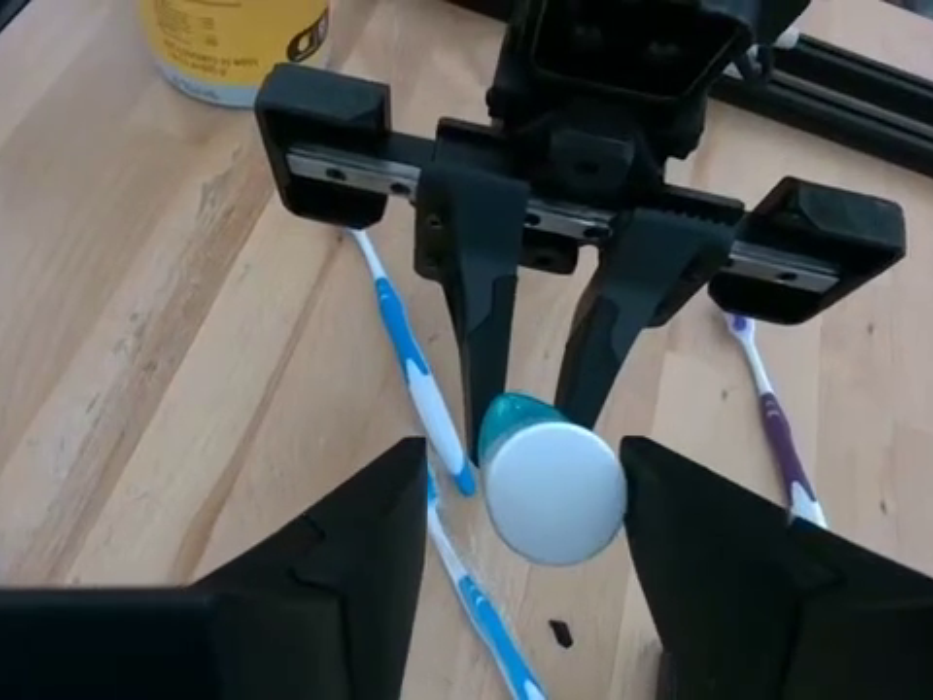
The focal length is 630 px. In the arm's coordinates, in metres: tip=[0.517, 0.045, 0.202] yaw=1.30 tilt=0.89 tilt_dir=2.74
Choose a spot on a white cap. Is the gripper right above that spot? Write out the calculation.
White cap: at (556, 483)
Going straight down, the gripper lands at: (523, 459)
Error right in the picture ~ 0.003 m
Error up in the picture ~ -0.007 m
Picture right, in the arm's axes = (cos(yaw), sin(yaw)) = (cos(1.30), sin(1.30)) = (0.267, 0.964)
Picture up, in the arm's axes = (-sin(yaw), cos(yaw)) = (-0.964, 0.267)
Move = error right * picture right + error up * picture up = 0.003 * (0.267, 0.964) + (-0.007) * (-0.964, 0.267) = (0.008, 0.001) m
New position = tip + move = (0.517, 0.045) + (0.008, 0.001) = (0.525, 0.046) m
Length of the move = sqrt(0.008**2 + 0.001**2) = 0.008 m
Lined up (within 0.02 m)? 0.008 < 0.02, so yes
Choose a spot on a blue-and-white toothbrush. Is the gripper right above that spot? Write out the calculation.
Blue-and-white toothbrush: at (416, 376)
Going straight down, the gripper lands at: (523, 459)
Error right in the picture ~ -0.005 m
Error up in the picture ~ 0.103 m
Picture right, in the arm's axes = (cos(yaw), sin(yaw)) = (cos(1.30), sin(1.30)) = (0.267, 0.964)
Picture up, in the arm's axes = (-sin(yaw), cos(yaw)) = (-0.964, 0.267)
Move = error right * picture right + error up * picture up = -0.005 * (0.267, 0.964) + 0.103 * (-0.964, 0.267) = (-0.101, 0.023) m
New position = tip + move = (0.517, 0.045) + (-0.101, 0.023) = (0.416, 0.068) m
Length of the move = sqrt((-0.101)**2 + 0.023**2) = 0.104 m
Lined up (within 0.02 m)? 0.104 >= 0.02, so no
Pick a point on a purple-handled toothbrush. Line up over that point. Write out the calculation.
Purple-handled toothbrush: at (780, 446)
Going straight down, the gripper lands at: (523, 459)
Error right in the picture ~ 0.189 m
Error up in the picture ~ 0.083 m
Picture right, in the arm's axes = (cos(yaw), sin(yaw)) = (cos(1.30), sin(1.30)) = (0.267, 0.964)
Picture up, in the arm's axes = (-sin(yaw), cos(yaw)) = (-0.964, 0.267)
Move = error right * picture right + error up * picture up = 0.189 * (0.267, 0.964) + 0.083 * (-0.964, 0.267) = (-0.030, 0.204) m
New position = tip + move = (0.517, 0.045) + (-0.030, 0.204) = (0.487, 0.249) m
Length of the move = sqrt((-0.030)**2 + 0.204**2) = 0.206 m
Already lined up (within 0.02 m)? 0.206 >= 0.02, so no
